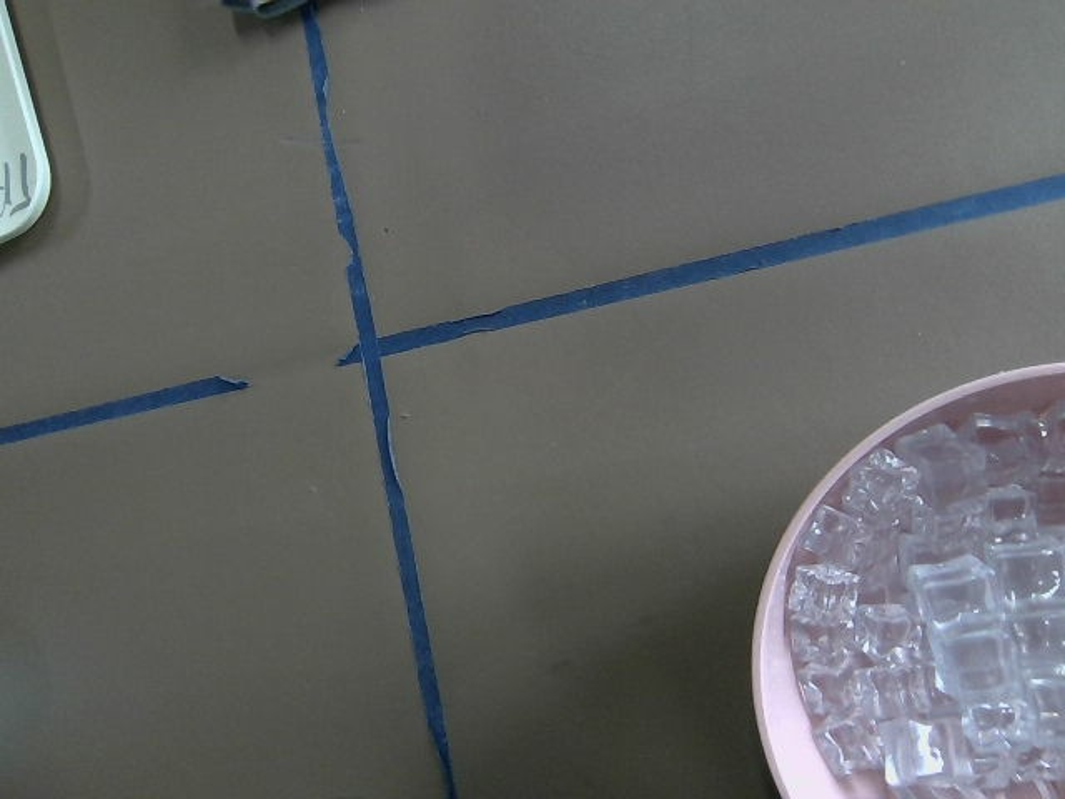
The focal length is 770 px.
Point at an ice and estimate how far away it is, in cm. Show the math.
Pixel: (952, 465)
Opposite edges: (921, 476), (977, 448)
Size in the image = √((977 - 921)² + (476 - 448)²) = 63 px
Physical size ≈ 2.3 cm
Distance from the camera = focal length · physical size / size in the image = 770 · 2.3 / 63 = 28.1 cm
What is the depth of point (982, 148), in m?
0.33
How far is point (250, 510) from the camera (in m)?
0.42
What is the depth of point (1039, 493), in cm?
28.1
